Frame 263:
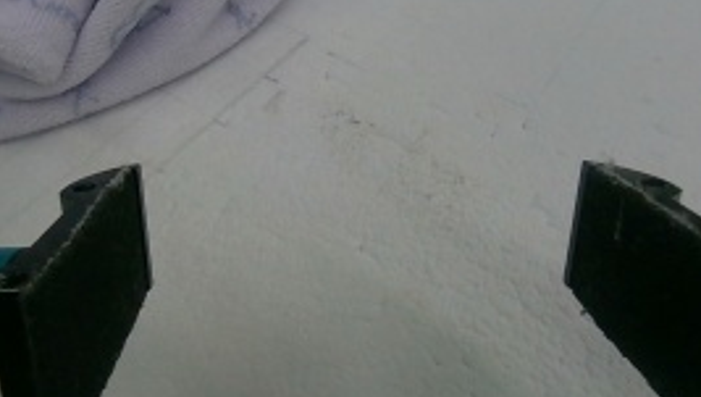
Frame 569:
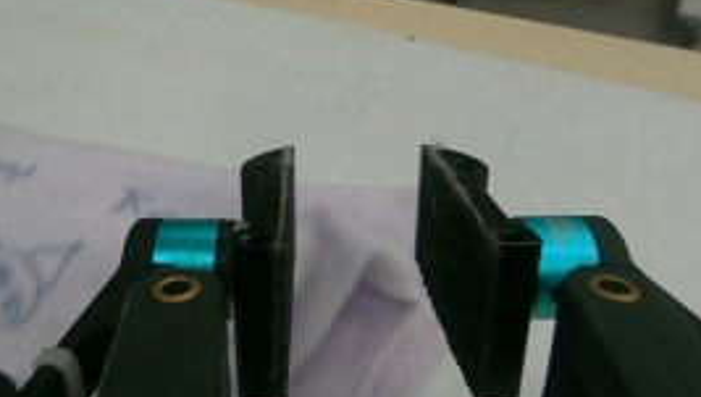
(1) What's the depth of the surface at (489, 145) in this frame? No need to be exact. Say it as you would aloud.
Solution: Twenty-six centimetres.
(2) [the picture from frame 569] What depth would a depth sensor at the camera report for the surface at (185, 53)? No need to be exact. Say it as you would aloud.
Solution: Thirty-two centimetres.
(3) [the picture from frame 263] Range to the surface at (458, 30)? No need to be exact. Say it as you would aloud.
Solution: Twenty centimetres.
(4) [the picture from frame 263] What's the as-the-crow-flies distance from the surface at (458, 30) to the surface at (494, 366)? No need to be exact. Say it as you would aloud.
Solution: Twelve centimetres.
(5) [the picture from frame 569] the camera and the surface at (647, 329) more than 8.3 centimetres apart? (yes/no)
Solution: No.
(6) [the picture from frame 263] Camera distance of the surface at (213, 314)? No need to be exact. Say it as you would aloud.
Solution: Thirteen centimetres.
